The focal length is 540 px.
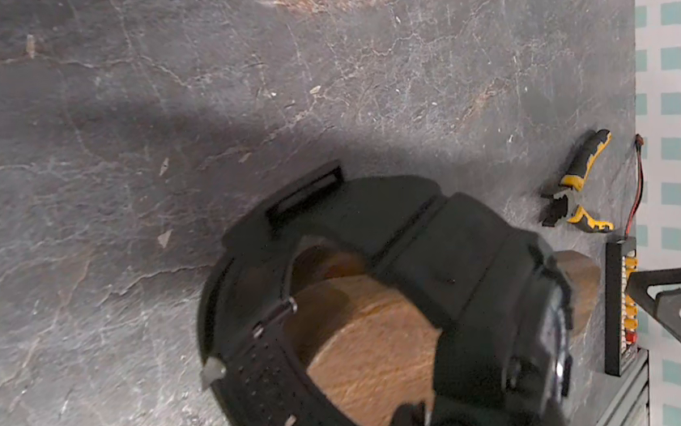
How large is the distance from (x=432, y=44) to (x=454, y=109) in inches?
1.76

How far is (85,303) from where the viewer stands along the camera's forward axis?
20.6 centimetres

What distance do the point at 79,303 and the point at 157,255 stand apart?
26 mm

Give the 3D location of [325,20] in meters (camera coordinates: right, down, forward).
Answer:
(-0.006, -0.088, 0.263)

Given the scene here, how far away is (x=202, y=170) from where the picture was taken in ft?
0.749

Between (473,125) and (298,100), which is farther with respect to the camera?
(473,125)

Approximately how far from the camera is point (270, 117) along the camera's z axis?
9.71 inches

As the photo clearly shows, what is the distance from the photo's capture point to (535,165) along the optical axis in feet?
1.447

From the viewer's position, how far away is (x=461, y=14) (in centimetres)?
34.4

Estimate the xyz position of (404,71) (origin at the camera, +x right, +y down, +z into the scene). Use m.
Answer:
(0.038, -0.077, 0.307)

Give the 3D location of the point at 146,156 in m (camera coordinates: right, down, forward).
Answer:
(-0.065, -0.021, 0.213)

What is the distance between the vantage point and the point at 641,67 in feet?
2.267

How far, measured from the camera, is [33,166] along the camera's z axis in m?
0.191

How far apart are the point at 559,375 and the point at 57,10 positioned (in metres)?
0.179

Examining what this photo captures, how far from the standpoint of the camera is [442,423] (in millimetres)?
87

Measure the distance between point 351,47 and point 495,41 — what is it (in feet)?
0.510

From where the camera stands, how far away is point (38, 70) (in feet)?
0.616

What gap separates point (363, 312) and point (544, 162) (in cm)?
34.0

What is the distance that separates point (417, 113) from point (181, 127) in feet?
0.475
